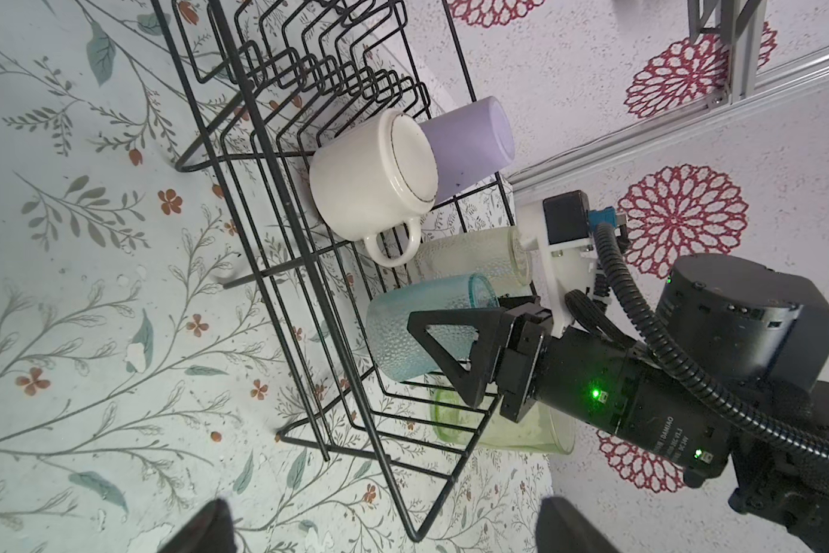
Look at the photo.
**With a gradient filter shading the lower part of the frame, which of the teal tumbler at 403,360 or the white mug receives heavier shading?**
The teal tumbler.

**Counting pixel rows from the top of the image, which of the teal tumbler at 403,360 or the white mug has the higher row index?**
The teal tumbler.

